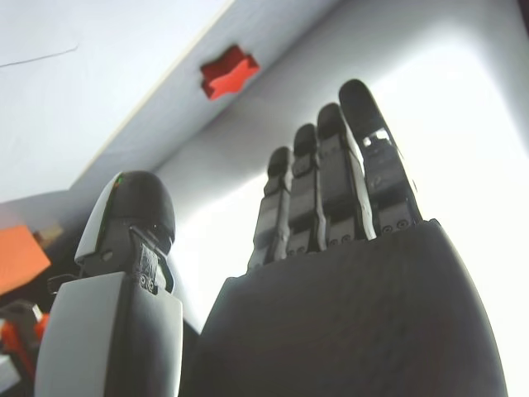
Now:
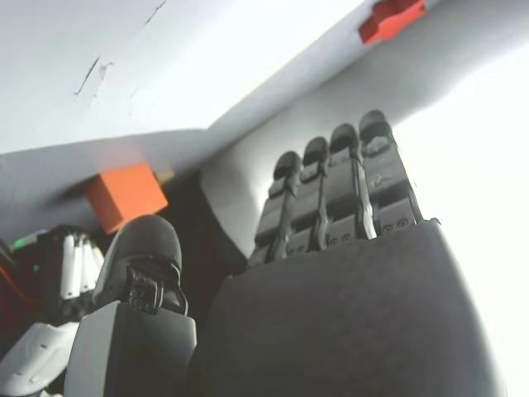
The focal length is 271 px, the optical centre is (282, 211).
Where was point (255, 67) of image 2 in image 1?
[84, 134]
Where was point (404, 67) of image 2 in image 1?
[267, 113]
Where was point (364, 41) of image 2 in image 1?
[209, 98]
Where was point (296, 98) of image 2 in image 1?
[179, 145]
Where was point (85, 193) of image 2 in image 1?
out of view
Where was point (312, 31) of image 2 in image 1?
[131, 99]
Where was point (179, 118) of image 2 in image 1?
[21, 187]
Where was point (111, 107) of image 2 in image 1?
out of view
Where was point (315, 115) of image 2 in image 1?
[201, 159]
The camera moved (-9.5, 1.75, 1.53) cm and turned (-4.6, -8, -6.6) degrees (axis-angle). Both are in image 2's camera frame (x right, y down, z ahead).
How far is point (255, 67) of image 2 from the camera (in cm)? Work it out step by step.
In image 1: (84, 134)
Lens distortion: small
Corrected for the turn = (84, 134) rotated by (4.6, 8, 6.6) degrees = (143, 98)
Parallax in x = 143 - 255 = -112 px
Pixels from centre = 143 - 282 = -139 px
Depth = (focal length * move right - pixels from centre * move ahead) / parallax = (271 * (-9.5) - (-139) * 1.53) / (-112) = (-2574.5 - (-212.67)) / (-112) = -2361.83 / (-112) = 21.1 cm
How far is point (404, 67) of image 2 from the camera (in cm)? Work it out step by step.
In image 1: (267, 113)
Lens distortion: small
Corrected for the turn = (267, 113) rotated by (4.6, 8, 6.6) degrees = (318, 88)
Parallax in x = 318 - 404 = -86 px
Pixels from centre = 318 - 282 = 36 px
Depth = (focal length * move right - pixels from centre * move ahead) / parallax = (271 * (-9.5) - 36 * 1.53) / (-86) = (-2574.5 - 55.08) / (-86) = -2629.58 / (-86) = 30.6 cm
